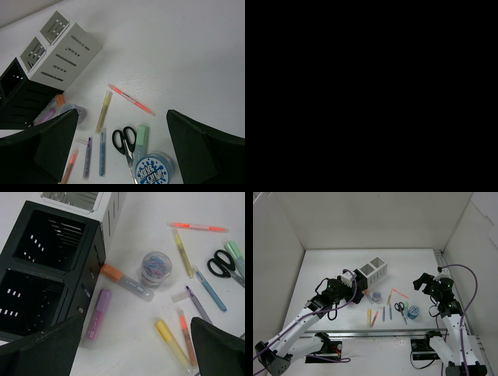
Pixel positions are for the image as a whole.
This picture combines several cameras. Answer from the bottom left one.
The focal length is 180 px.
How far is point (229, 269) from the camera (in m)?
0.410
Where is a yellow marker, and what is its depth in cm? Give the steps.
Pixel: (171, 342)
Edges: (157, 321), (190, 370)
Apparent span = √((190 - 157)² + (370 - 321)²) = 59 px
Actual span ≈ 11.7 cm
Distance from the camera = focal length × actual span / apparent span = 180 × 11.7 / 59 = 35.7 cm
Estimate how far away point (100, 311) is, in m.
0.342
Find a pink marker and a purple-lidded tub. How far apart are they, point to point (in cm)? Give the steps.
Pink marker: pixel (98, 317), depth ≈ 34.0 cm
Purple-lidded tub: pixel (156, 268), depth ≈ 34.0 cm
Gap in the image plane ≈ 14.3 cm
Depth gap = 34.0 - 34.0 = 0.0 cm
Total distance = √(gap in the image plane² + depth gap²) = √(14.3² + 0.0²) = 14.3 cm
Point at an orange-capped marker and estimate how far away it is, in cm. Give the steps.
Pixel: (125, 282)
Edges: (102, 267), (152, 299)
Apparent span = √((152 - 102)² + (299 - 267)²) = 59 px
Actual span ≈ 11.9 cm
Distance from the camera = focal length × actual span / apparent span = 180 × 11.9 / 59 = 36.3 cm
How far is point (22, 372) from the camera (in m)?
0.077
